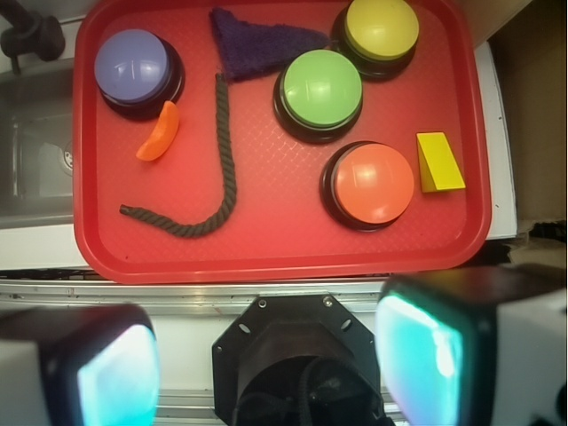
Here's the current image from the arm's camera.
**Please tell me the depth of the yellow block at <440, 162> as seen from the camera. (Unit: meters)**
The depth is 0.280m.

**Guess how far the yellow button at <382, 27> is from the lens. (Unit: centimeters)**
That's 26.1cm.

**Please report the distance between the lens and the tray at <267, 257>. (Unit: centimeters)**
The tray at <267, 257> sits about 28.3cm away.

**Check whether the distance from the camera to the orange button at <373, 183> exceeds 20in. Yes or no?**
No

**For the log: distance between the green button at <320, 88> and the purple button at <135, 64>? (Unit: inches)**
It's about 6.5in.

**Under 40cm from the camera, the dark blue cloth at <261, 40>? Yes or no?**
Yes

